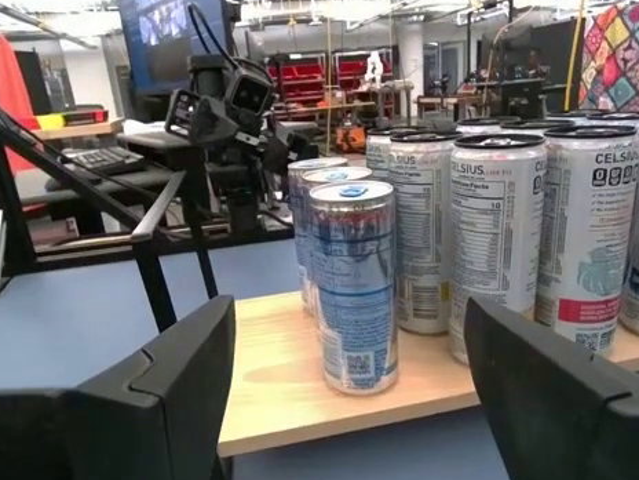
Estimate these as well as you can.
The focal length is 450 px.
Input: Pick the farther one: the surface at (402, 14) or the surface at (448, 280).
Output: surface at (402, 14)
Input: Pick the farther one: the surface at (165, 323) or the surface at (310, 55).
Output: surface at (310, 55)
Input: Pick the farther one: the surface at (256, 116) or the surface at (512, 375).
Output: surface at (256, 116)
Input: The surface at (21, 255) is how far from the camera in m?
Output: 0.701
